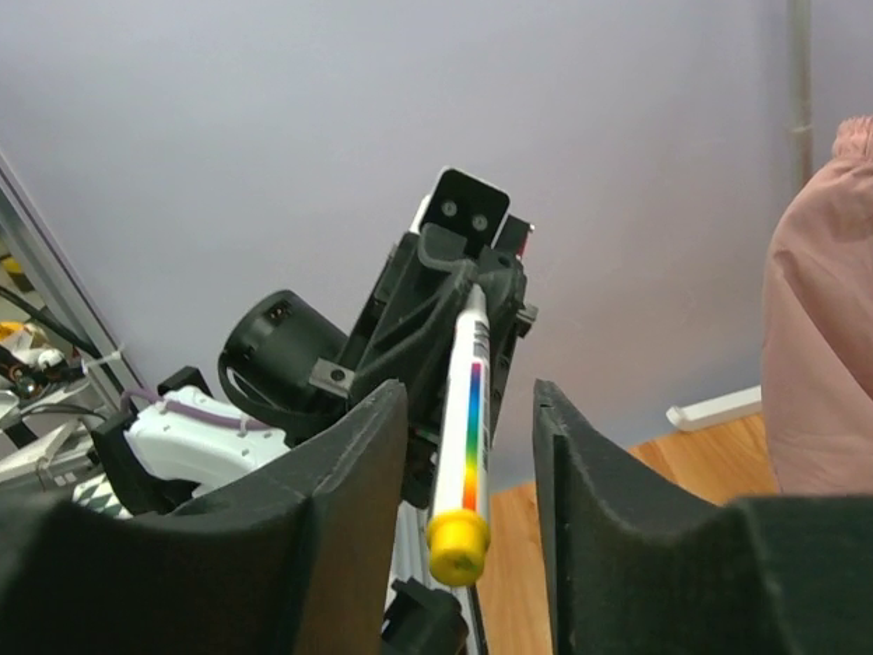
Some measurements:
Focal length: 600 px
- How far does the marker at x=460, y=529 sit from the gripper fingertips? Reply in plain English.
- Close to 0.048 m.
